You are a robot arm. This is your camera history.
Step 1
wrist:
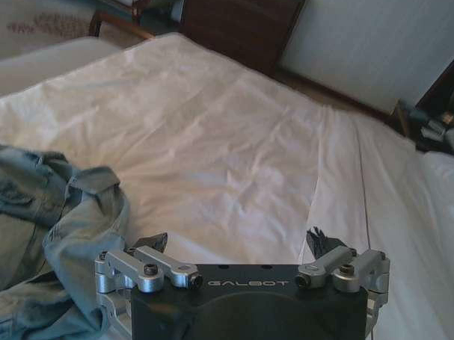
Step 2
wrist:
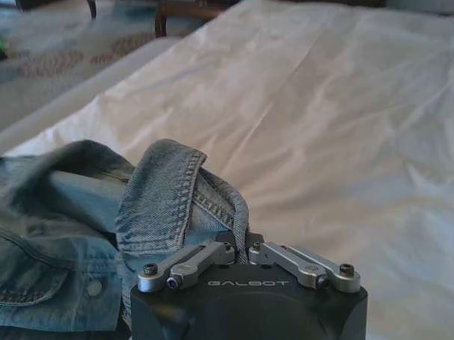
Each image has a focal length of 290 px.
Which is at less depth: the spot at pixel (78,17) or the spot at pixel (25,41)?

spot at pixel (25,41)

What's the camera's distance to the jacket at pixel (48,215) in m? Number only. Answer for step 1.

0.64

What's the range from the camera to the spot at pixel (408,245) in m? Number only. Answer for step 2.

0.42

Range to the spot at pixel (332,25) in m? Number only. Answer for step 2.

1.02

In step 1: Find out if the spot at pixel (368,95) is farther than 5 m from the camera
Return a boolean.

False

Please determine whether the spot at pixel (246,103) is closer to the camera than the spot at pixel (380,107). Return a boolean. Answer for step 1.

True

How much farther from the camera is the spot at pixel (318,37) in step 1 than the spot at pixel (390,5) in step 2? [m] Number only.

0.58

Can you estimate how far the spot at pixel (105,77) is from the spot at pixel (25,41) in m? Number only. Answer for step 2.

2.55

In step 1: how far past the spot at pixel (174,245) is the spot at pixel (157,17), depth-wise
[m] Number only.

2.71

